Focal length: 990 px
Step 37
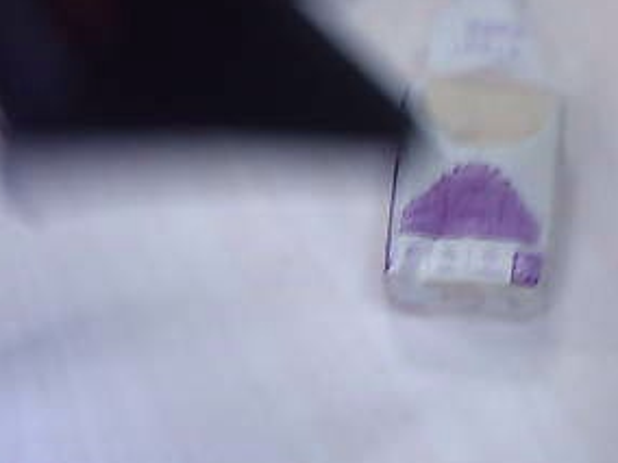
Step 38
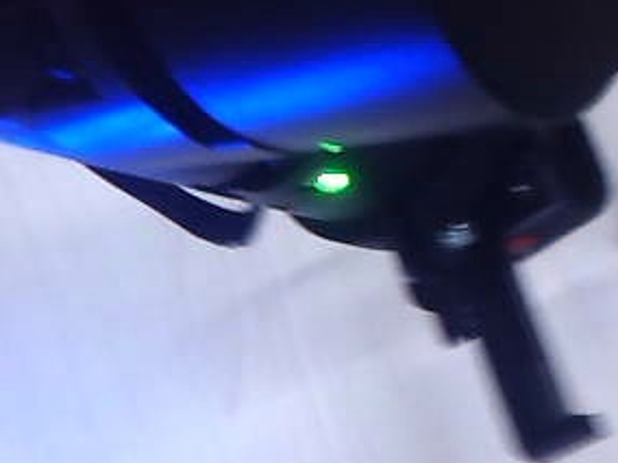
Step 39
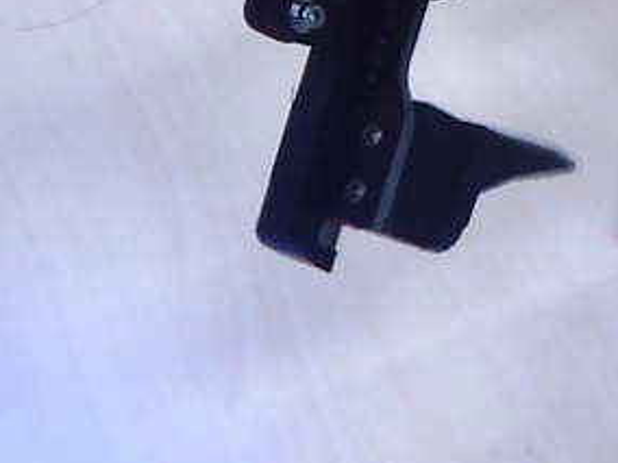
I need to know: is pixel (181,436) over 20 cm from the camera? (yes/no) Yes
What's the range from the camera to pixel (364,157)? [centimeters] It's 20.2 cm away.
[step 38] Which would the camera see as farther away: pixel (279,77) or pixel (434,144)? Pixel (434,144) is the more distant one.
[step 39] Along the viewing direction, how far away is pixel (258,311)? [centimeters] The depth is 33.8 cm.
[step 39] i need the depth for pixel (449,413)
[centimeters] About 31.1 cm from the camera.
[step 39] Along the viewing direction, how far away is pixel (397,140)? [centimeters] Approximately 20.1 cm.
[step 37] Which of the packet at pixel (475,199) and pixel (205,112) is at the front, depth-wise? Pixel (205,112) is closer.
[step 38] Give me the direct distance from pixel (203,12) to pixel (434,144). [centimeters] Roughly 9.5 cm in a straight line.
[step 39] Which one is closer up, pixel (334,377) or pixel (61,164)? It's pixel (334,377).
